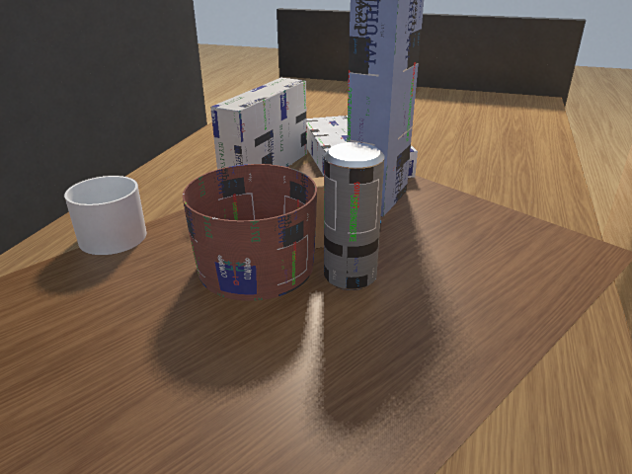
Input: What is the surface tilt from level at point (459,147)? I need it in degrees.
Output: 0
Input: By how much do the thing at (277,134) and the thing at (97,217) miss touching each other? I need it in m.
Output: 0.126
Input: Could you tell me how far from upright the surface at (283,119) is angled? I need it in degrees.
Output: 0
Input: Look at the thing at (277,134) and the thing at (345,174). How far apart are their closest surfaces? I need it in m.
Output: 0.202
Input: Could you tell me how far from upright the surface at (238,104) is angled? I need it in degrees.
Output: 89
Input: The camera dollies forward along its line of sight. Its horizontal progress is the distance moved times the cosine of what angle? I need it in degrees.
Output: 30
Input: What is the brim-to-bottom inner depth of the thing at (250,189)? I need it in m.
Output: 0.085
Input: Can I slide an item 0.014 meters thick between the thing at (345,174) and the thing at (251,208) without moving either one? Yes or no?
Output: No
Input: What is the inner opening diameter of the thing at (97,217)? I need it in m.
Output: 0.070
